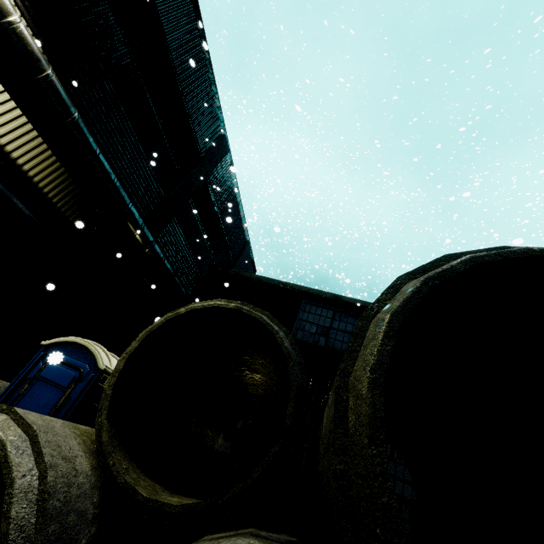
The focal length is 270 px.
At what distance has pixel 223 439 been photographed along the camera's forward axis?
638cm

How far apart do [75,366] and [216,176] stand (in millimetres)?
12271

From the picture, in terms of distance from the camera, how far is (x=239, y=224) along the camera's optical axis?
1906 centimetres

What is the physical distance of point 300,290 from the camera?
9.87 meters

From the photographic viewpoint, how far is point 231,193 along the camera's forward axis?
1702cm

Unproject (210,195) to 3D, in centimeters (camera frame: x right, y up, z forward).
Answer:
(-338, 418, 1494)

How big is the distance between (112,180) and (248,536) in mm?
8271

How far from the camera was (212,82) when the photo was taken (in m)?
12.7

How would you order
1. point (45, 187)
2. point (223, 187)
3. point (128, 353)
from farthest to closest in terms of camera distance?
point (223, 187), point (45, 187), point (128, 353)

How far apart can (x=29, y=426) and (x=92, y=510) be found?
2.60 ft

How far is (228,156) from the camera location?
15.6 meters

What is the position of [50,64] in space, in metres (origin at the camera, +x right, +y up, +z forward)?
(-5.52, 5.18, 6.78)

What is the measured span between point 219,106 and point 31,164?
9246mm

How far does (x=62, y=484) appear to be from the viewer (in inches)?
74.6

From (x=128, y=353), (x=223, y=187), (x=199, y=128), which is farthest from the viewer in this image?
(x=223, y=187)

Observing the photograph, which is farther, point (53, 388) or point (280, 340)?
point (53, 388)

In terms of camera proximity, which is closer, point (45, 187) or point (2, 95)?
point (2, 95)

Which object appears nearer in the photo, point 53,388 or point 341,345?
point 53,388

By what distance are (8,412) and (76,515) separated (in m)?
0.93

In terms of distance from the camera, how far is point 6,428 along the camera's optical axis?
1.96 metres

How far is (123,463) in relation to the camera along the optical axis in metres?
2.39

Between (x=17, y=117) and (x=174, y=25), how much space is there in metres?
7.03

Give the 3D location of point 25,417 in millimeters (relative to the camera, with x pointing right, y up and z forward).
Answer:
(-1880, -1114, 2078)
